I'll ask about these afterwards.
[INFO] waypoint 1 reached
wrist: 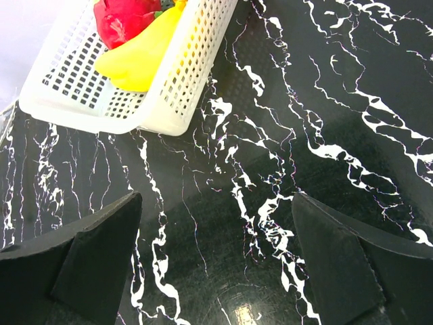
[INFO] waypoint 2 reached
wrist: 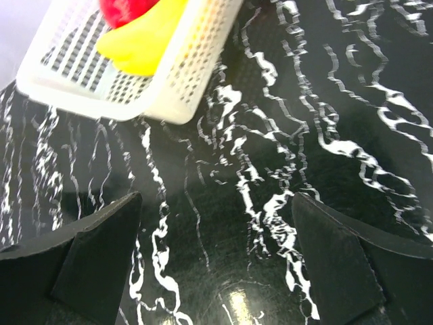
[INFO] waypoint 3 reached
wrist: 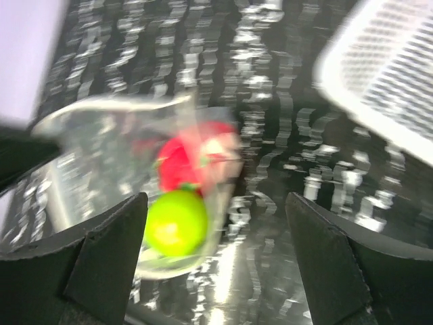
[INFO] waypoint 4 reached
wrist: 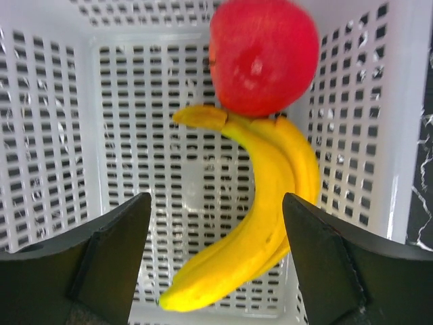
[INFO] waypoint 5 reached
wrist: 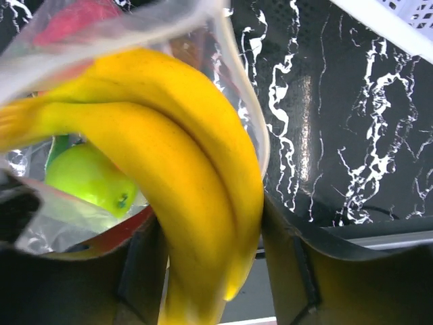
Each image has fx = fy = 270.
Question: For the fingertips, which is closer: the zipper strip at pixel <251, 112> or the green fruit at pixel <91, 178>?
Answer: The green fruit.

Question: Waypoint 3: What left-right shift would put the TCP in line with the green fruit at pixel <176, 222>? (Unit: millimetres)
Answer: Maybe 46 millimetres left.

